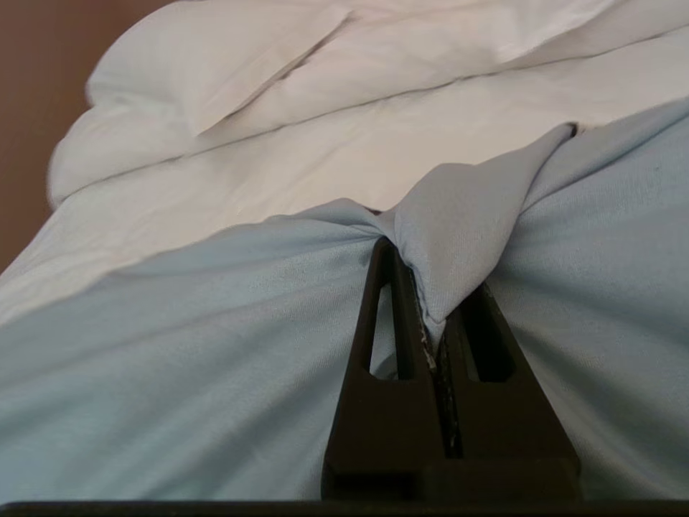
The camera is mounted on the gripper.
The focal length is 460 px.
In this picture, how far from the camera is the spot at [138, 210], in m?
1.150 m.
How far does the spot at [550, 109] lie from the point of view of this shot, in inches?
31.3 in.
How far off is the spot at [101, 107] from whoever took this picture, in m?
1.381 m.
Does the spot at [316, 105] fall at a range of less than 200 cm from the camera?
Yep.
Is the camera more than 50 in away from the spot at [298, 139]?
Nope.
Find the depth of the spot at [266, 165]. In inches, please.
41.6 in.
